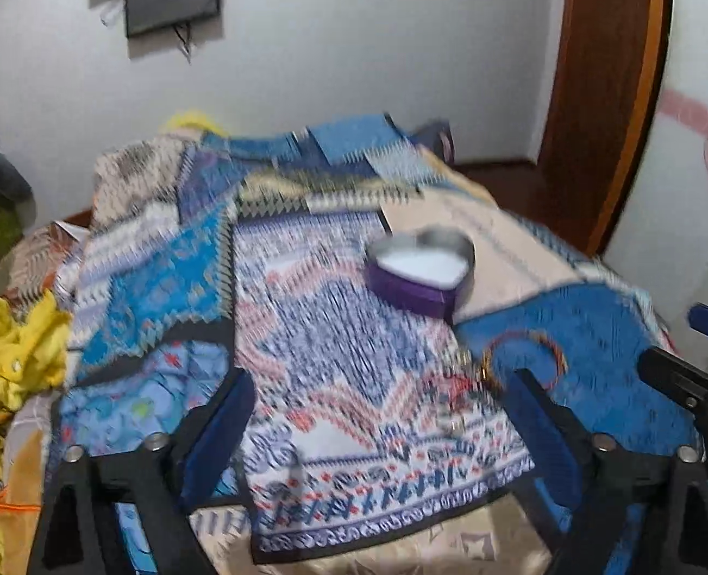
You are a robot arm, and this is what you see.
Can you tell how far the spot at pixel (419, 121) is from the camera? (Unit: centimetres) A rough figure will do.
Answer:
156 centimetres
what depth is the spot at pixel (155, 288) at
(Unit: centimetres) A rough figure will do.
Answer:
28 centimetres
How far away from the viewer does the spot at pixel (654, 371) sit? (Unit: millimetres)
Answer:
109 millimetres
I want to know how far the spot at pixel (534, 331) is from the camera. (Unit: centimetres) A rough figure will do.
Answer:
23 centimetres
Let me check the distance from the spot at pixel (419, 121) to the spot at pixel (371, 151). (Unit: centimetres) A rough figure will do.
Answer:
104 centimetres
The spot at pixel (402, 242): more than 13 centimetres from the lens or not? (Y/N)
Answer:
Y
